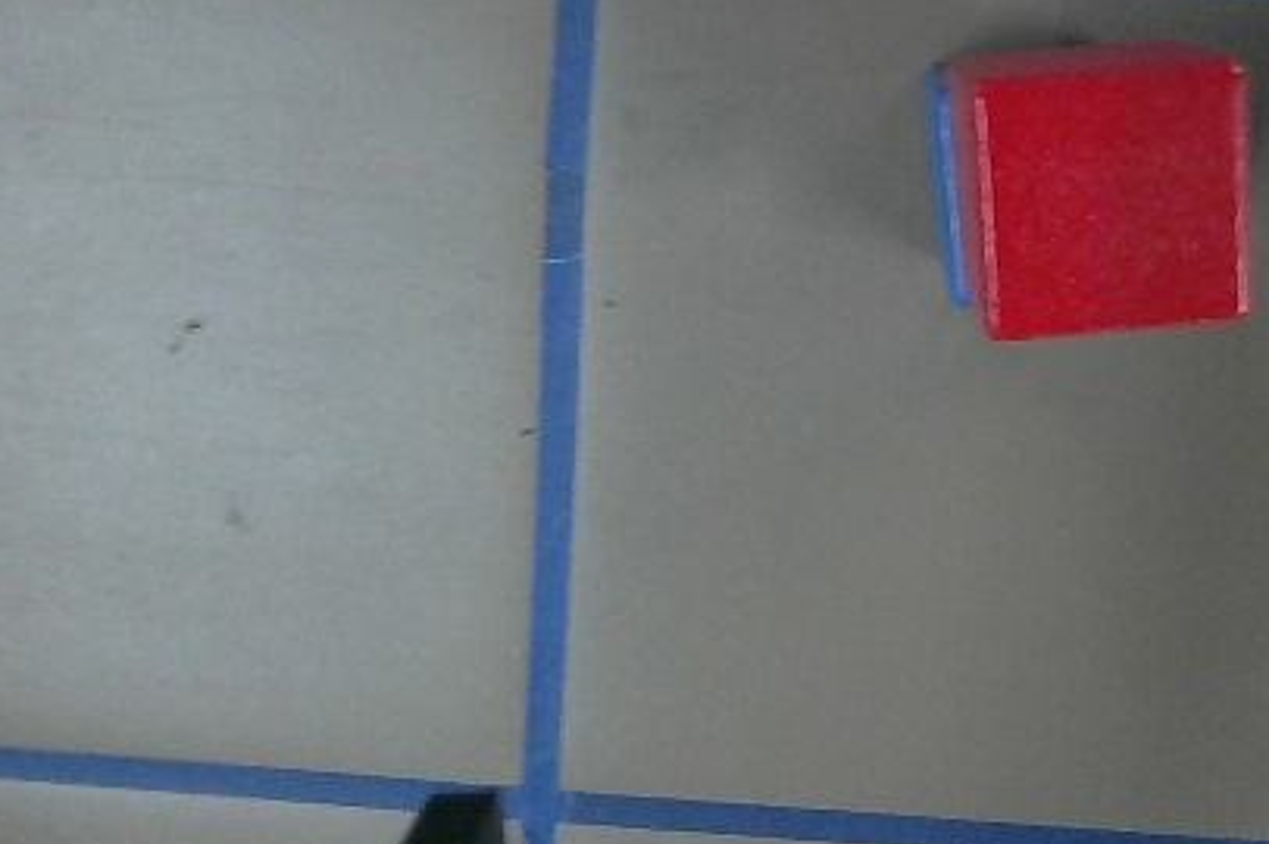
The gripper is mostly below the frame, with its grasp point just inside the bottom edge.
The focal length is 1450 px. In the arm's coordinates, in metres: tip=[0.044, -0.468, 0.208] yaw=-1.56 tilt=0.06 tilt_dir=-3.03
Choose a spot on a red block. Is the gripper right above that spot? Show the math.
Red block: at (1098, 167)
Where the gripper would land: (874, 375)
Gap right in the image ≈ 0.044 m
Gap up in the image ≈ 0.060 m
Image right, in the arm's axes = (cos(yaw), sin(yaw)) = (cos(-1.56), sin(-1.56)) = (0.011, -1.000)
Image up, in the arm's axes = (-sin(yaw), cos(yaw)) = (1.000, 0.011)
Move = gap right × image right + gap up × image up = 0.044 × (0.011, -1.000) + 0.060 × (1.000, 0.011) = (0.060, -0.043) m
Goal = tip + move = (0.044, -0.468) + (0.060, -0.043) = (0.104, -0.511) m
Distance to move = √(0.060² + (-0.043)²) = 0.074 m
Lined up (within 0.02 m)? 0.074 ≥ 0.02, so no
